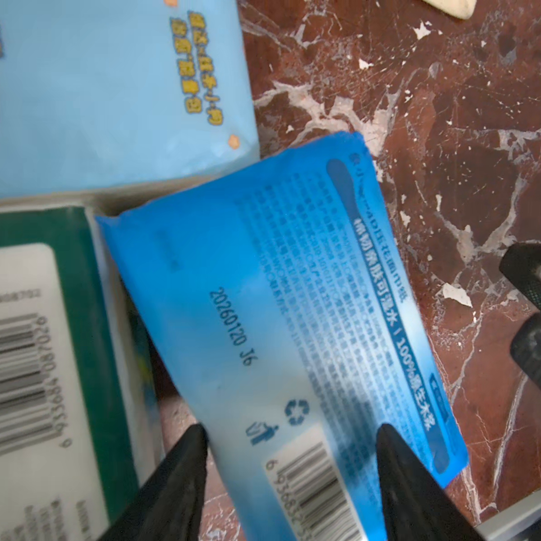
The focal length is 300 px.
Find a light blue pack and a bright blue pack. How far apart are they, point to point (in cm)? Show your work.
Light blue pack: pixel (24, 98), depth ≈ 7.6 cm
Bright blue pack: pixel (259, 262), depth ≈ 8.5 cm
Difference in the image plane ≈ 6.9 cm
Depth difference = 8.5 - 7.6 = 0.9 cm
Straight-line distance = sqrt(difference in the image plane^2 + depth difference^2) = sqrt(6.9^2 + 0.9^2) = 7.0 cm
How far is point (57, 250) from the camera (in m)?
0.082
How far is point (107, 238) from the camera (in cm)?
8.1
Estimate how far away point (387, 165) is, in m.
0.182
